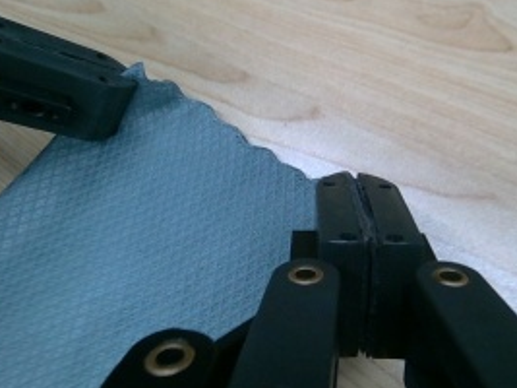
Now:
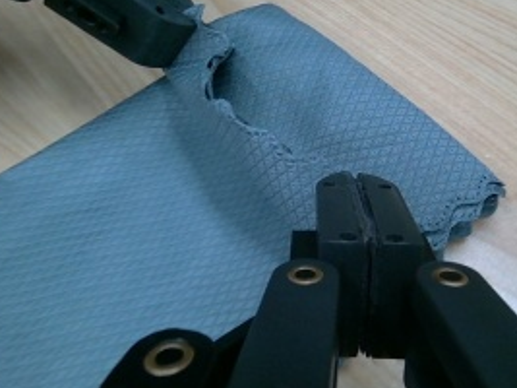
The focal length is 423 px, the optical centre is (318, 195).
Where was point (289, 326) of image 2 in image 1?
on the gripper
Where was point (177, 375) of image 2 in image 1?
on the gripper
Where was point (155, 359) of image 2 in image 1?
on the gripper
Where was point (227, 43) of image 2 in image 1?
moved
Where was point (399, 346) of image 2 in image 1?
on the gripper
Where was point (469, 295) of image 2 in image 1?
on the gripper
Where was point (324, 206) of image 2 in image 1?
on the gripper
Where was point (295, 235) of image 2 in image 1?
on the gripper
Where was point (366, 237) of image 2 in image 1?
on the gripper
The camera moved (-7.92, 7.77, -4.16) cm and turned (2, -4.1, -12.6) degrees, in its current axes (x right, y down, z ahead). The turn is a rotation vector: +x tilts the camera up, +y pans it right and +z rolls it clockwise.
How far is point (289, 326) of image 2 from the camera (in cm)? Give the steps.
In image 1: it moves with the camera, so can't triangulate
Depth ≈ 5.8 cm
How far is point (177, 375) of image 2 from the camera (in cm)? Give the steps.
In image 1: it moves with the camera, so can't triangulate
Depth ≈ 5.3 cm
